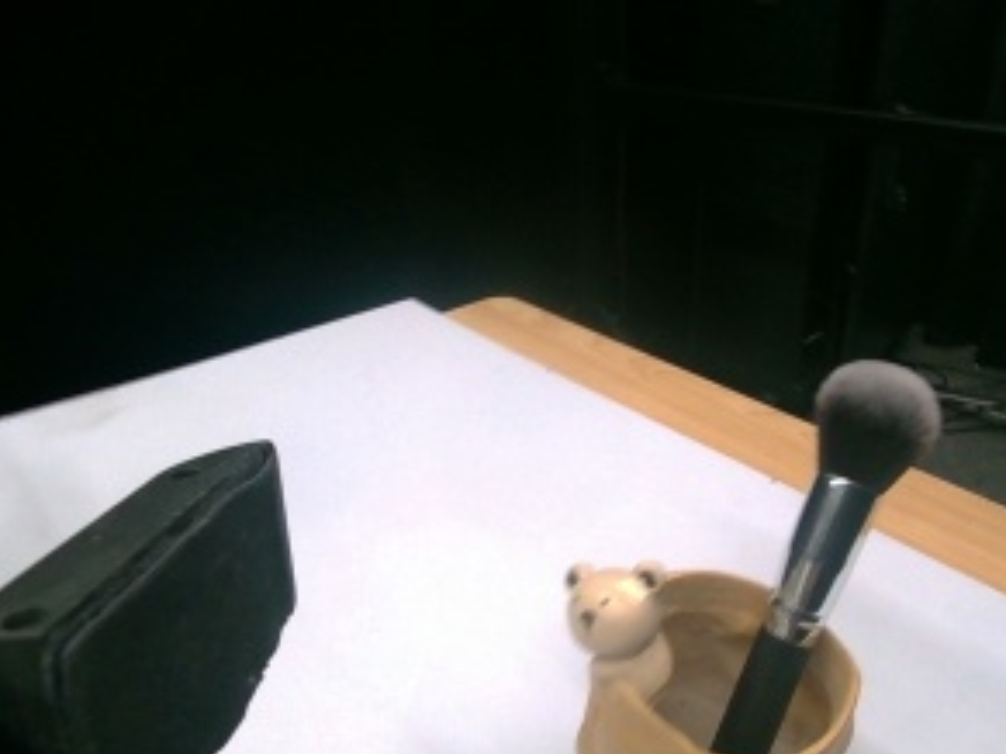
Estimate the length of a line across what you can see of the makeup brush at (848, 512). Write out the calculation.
Physical span: about 10.1 cm
Edge pixels: (794, 693), (892, 365)
Span in the image = sqrt((892 - 794)^2 + (693 - 365)^2) = 342 px
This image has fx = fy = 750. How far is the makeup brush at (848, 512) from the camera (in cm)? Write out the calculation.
Distance = focal length * physical span / span in the image = 750 * 10.1 / 342 = 22.1 cm
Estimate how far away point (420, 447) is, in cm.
47.4
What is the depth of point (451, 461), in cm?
46.1
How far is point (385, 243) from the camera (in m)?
1.140
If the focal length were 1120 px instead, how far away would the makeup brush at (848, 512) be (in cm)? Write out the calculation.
Distance = focal length * physical span / span in the image = 1120 * 10.1 / 342 = 33.1 cm
